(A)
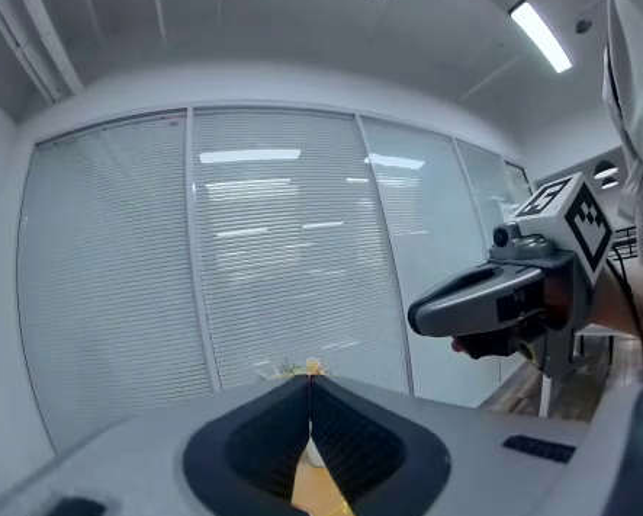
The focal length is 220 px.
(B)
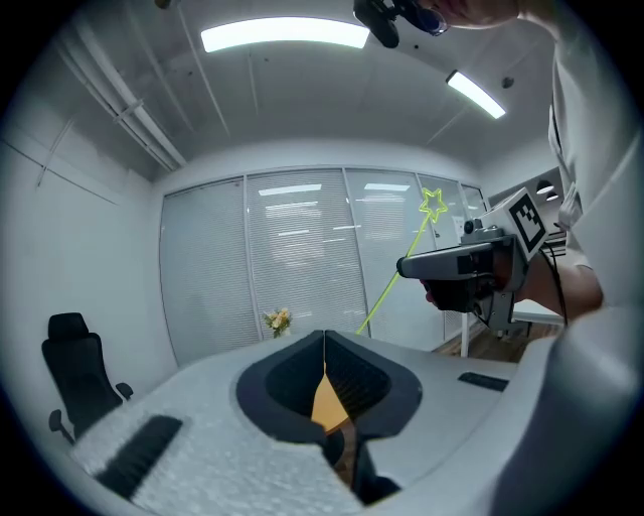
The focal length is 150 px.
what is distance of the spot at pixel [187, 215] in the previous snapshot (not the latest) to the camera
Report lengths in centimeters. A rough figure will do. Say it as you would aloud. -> ninety-three centimetres
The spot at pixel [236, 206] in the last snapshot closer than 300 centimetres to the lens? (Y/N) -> Y
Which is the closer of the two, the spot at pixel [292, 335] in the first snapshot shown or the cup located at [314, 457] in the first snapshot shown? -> the cup located at [314, 457] in the first snapshot shown
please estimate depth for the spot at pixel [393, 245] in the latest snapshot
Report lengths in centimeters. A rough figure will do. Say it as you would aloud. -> one hundred fifty-five centimetres
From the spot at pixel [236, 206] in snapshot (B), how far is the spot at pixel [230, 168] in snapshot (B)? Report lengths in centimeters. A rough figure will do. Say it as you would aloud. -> forty-nine centimetres
